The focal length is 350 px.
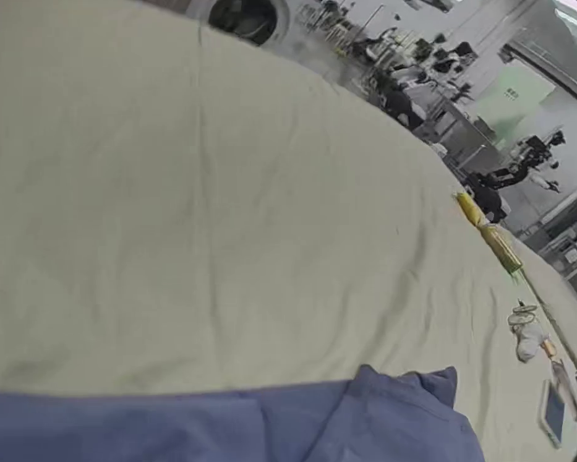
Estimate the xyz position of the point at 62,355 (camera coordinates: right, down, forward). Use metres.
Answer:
(-0.138, 0.067, 0.175)

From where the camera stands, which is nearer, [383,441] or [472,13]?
[383,441]

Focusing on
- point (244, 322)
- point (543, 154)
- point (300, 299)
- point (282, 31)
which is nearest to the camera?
point (244, 322)

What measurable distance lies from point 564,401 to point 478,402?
0.385 metres

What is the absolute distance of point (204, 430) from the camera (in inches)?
7.47

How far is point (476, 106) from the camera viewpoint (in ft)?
16.795

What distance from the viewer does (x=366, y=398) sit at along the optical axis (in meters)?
0.264

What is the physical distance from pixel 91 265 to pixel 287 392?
17.2cm

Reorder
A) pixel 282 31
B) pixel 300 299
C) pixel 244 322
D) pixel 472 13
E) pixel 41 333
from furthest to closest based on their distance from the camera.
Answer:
1. pixel 472 13
2. pixel 282 31
3. pixel 300 299
4. pixel 244 322
5. pixel 41 333

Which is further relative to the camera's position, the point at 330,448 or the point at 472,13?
the point at 472,13

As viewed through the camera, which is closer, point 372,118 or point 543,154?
point 372,118

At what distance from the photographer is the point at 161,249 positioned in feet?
0.892

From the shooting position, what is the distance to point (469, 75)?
20.983 ft

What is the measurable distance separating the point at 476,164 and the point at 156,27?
17.834 feet

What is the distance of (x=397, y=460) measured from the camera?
0.737ft

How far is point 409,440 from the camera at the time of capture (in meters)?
0.243

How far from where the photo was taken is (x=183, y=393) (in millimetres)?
202

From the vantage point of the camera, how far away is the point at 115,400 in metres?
0.175

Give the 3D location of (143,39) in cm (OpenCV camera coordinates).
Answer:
(-25.6, -34.7, 54.2)

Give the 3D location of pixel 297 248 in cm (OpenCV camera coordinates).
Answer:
(1.0, 1.9, 37.1)

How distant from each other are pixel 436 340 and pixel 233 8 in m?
1.882

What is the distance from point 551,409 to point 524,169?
14.436 feet

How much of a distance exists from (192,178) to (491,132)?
5.634 m
